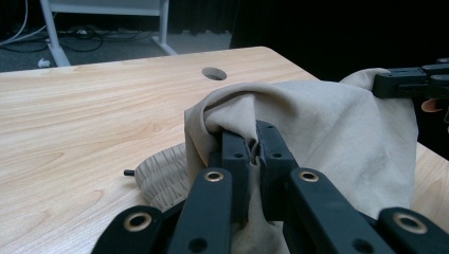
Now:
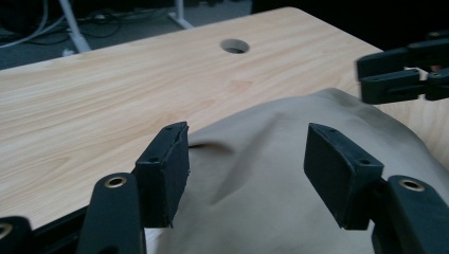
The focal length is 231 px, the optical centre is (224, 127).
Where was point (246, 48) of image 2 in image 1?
[224, 76]
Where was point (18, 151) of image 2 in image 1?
[16, 145]
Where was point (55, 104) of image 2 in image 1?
[51, 107]
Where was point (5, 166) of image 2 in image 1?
[3, 156]
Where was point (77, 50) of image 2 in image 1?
[55, 61]
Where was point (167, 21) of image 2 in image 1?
[150, 44]
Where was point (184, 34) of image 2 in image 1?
[170, 59]
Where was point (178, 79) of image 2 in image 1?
[164, 97]
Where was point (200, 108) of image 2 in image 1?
[182, 122]
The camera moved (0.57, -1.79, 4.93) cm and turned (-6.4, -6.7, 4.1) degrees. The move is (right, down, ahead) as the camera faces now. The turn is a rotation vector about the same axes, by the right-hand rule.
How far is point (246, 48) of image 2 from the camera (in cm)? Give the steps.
Same point in image 1: (224, 76)
Lens distortion: small
Corrected for the turn = (224, 76) rotated by (6.4, 6.7, -4.1) degrees = (247, 47)
Disparity in x = 247 - 246 = 1 px, too small to triangulate
Estimated depth ≈ 38.6 cm
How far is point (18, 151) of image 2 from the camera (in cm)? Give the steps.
Same point in image 1: (16, 145)
Lens distortion: small
Corrected for the turn = (16, 145) rotated by (6.4, 6.7, -4.1) degrees = (62, 131)
Disparity in x = 62 - 18 = 44 px
Pixels from centre = 62 - 224 = -162 px
Depth = (focal length × move right - pixels from centre × move ahead) / disparity = (231 × 0.57 - (-162) × 4.93) / 44 = (131.67 - (-798.66)) / 44 = 930.33 / 44 = 21.1 cm
